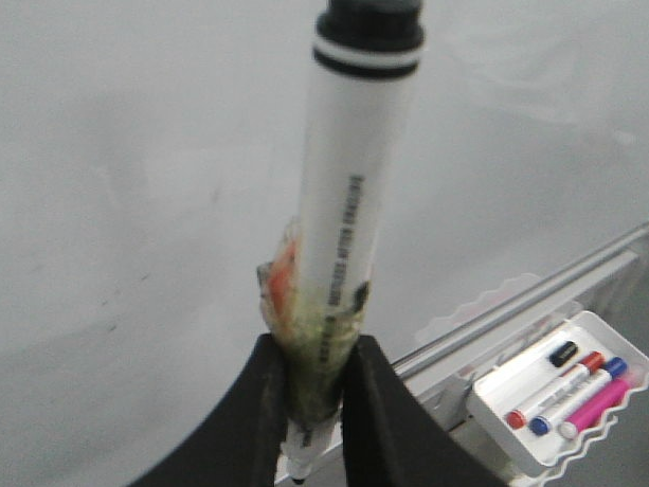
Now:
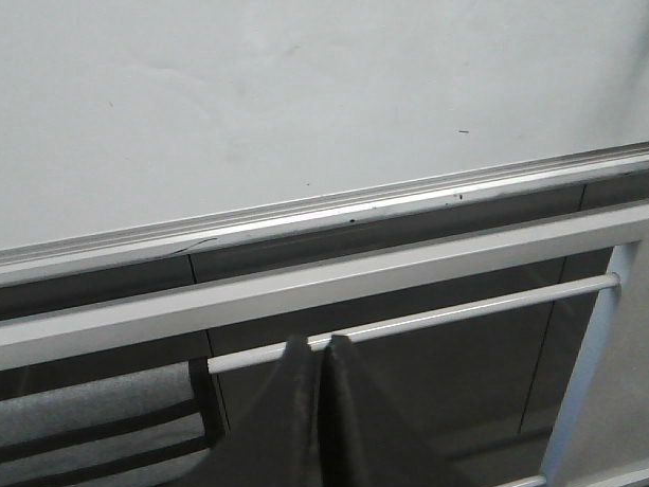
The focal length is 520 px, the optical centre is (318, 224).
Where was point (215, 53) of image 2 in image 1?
out of view
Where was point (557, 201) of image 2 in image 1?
out of view
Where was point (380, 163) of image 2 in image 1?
out of view
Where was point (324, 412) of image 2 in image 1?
on the gripper
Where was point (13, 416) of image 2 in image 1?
out of view
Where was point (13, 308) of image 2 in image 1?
out of view
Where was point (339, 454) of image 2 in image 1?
on the gripper
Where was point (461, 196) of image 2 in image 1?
out of view
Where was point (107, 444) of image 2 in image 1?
out of view
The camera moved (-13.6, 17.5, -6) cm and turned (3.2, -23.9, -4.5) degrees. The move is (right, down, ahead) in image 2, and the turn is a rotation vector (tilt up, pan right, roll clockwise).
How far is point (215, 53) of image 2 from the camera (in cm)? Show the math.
In image 1: out of view, so can't triangulate
Depth ≈ 22.6 cm
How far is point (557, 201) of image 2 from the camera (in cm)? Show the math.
In image 1: out of view, so can't triangulate
Depth ≈ 32.6 cm
